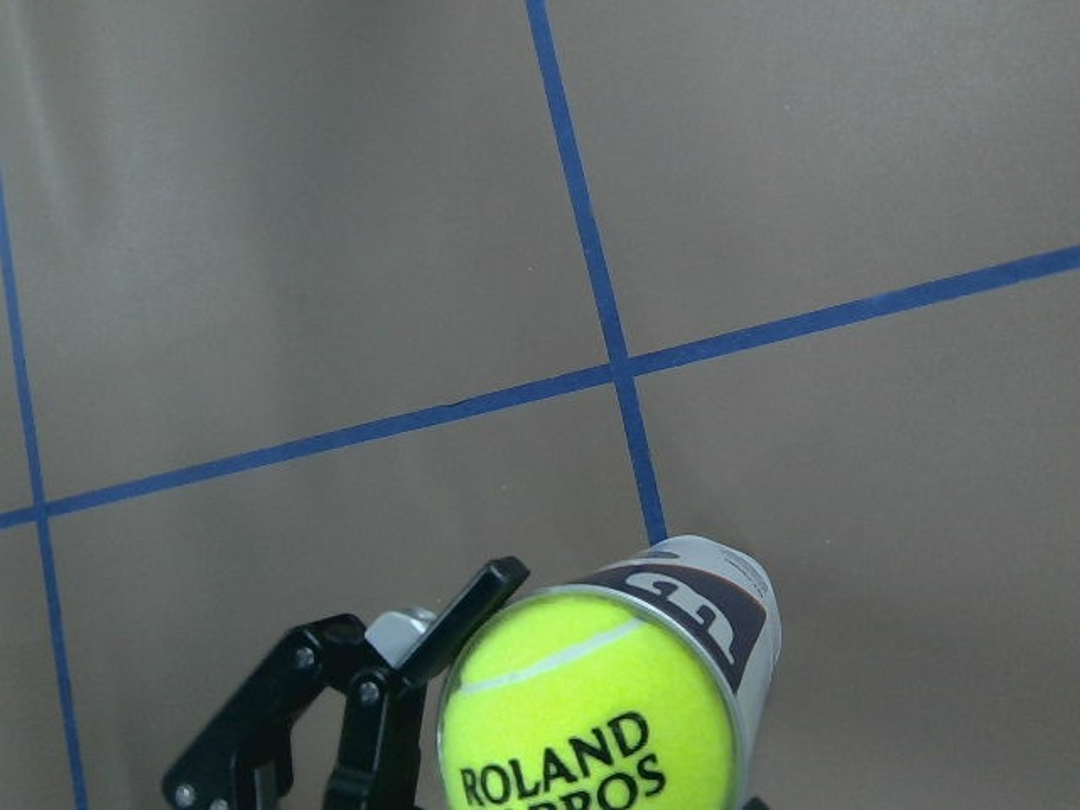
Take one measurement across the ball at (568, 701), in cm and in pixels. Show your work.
Real span ≈ 6.0 cm
Opposite edges: (442, 701), (724, 701)
Apparent span = 724 − 442 = 282 px
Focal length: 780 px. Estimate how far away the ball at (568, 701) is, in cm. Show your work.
Depth = focal length × real span / apparent span = 780 × 6.0 / 282 = 16.6 cm
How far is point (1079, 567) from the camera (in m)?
0.336
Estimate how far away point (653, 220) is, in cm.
39.7
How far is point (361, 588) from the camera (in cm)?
44.1
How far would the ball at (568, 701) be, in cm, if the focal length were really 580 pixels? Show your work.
Depth = focal length × real span / apparent span = 580 × 6.0 / 282 = 12.3 cm
